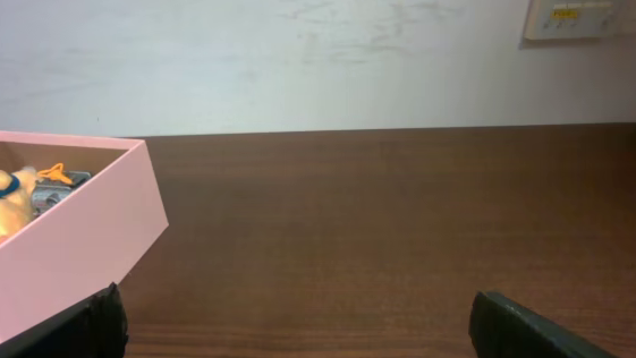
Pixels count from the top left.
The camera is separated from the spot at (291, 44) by 54.7 centimetres.
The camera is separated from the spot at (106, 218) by 30.3 centimetres.
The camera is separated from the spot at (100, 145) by 35.3 centimetres.
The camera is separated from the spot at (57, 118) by 59.7 centimetres.
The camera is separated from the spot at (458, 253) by 35.8 centimetres.
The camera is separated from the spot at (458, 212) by 41.6 centimetres.
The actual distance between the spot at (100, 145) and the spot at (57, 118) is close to 34.0 centimetres.
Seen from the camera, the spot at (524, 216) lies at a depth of 40.9 centimetres.
